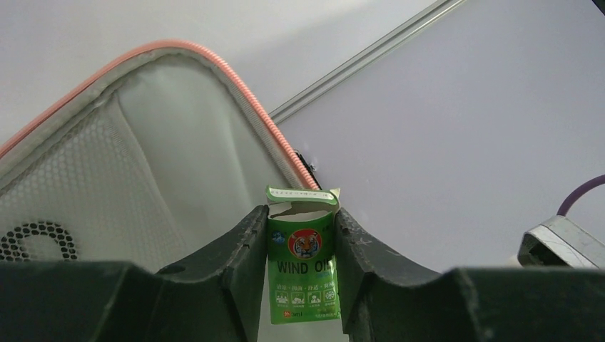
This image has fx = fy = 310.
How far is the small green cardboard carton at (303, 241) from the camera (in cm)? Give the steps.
True size ≈ 5.2 cm
Edges: (303, 190), (303, 321)
Size in the image = 321 − 190 = 131 px
Distance from the camera = focal length × true size ÷ size in the image = 310 × 5.2 ÷ 131 = 12.3 cm
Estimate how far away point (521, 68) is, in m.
0.657
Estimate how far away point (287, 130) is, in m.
0.754
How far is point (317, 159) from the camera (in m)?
0.745
